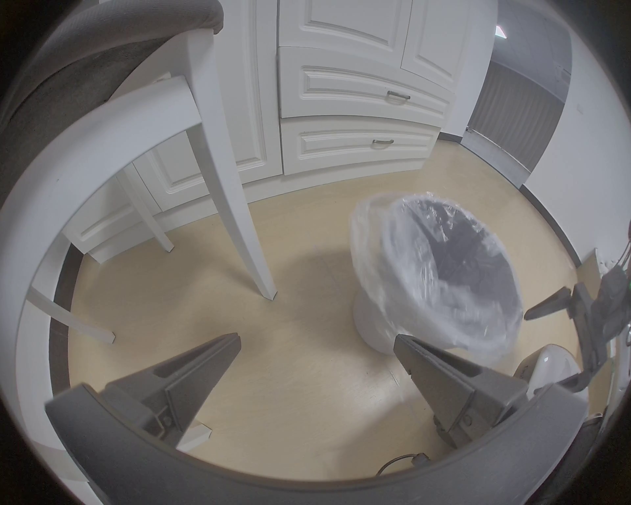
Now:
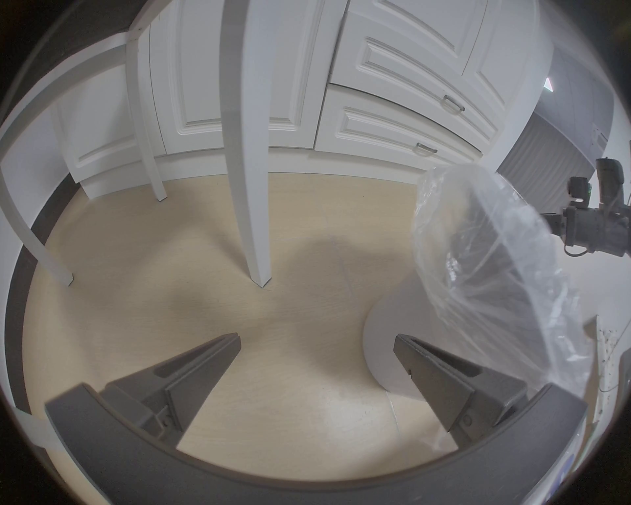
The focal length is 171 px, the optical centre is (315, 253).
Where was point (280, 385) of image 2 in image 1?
[301, 365]
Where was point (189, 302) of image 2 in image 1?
[223, 324]
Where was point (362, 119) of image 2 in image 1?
[317, 137]
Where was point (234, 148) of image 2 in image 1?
[235, 234]
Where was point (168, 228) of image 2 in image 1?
[186, 273]
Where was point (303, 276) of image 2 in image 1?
[299, 284]
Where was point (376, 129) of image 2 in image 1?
[332, 141]
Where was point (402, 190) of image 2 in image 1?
[370, 184]
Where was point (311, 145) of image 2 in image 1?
[280, 172]
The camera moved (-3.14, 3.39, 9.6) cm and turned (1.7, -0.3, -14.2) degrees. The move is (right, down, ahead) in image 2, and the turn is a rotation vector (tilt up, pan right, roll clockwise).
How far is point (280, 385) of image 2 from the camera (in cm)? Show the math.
Match in image 1: (301, 365)
Lens distortion: too large to triangulate
Depth by eye: about 19.6 cm
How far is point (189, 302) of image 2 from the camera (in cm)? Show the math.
Match in image 1: (223, 324)
Lens distortion: too large to triangulate
Depth by eye: about 23.0 cm
